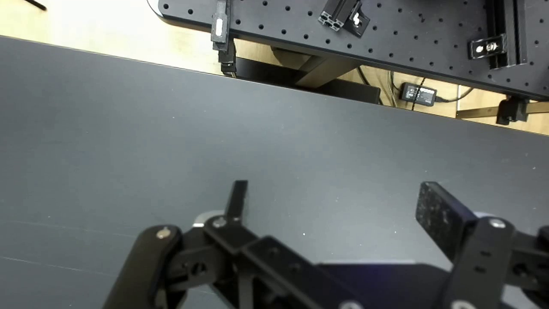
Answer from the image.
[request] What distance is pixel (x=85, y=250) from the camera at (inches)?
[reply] Around 17.6 inches
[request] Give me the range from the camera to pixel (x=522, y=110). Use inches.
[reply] Around 19.7 inches
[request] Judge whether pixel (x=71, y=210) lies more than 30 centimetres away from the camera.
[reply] Yes
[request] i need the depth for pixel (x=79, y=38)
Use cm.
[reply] Around 121.2 centimetres
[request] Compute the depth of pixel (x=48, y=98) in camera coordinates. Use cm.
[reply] Around 42.3 centimetres
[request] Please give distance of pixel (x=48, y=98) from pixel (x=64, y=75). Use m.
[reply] Around 0.038 metres
